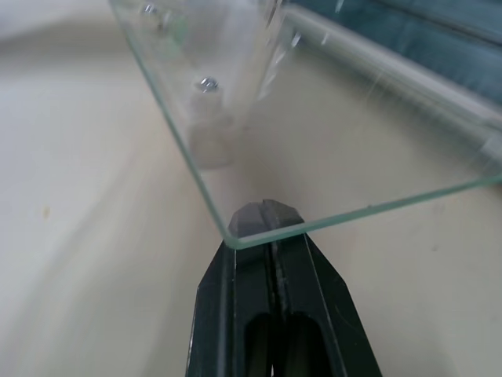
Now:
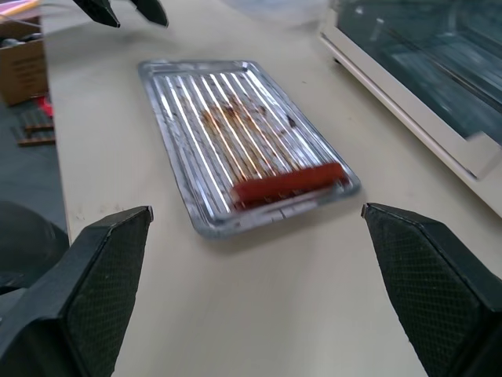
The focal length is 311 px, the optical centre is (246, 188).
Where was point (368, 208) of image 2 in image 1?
on the gripper
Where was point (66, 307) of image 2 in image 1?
on the gripper
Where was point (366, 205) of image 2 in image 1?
on the gripper
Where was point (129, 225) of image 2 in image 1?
on the gripper
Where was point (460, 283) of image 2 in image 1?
on the gripper
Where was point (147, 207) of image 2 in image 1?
on the gripper
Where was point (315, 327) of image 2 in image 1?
out of view
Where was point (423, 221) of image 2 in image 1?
on the gripper
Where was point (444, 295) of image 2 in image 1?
on the gripper
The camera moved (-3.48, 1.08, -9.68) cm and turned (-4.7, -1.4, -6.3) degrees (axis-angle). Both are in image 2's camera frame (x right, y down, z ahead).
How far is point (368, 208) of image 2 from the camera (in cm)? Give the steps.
In image 1: it moves with the camera, so can't triangulate
Depth by eye ≈ 10.3 cm
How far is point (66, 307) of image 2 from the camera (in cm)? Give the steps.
In image 1: it moves with the camera, so can't triangulate
Depth by eye ≈ 5.6 cm
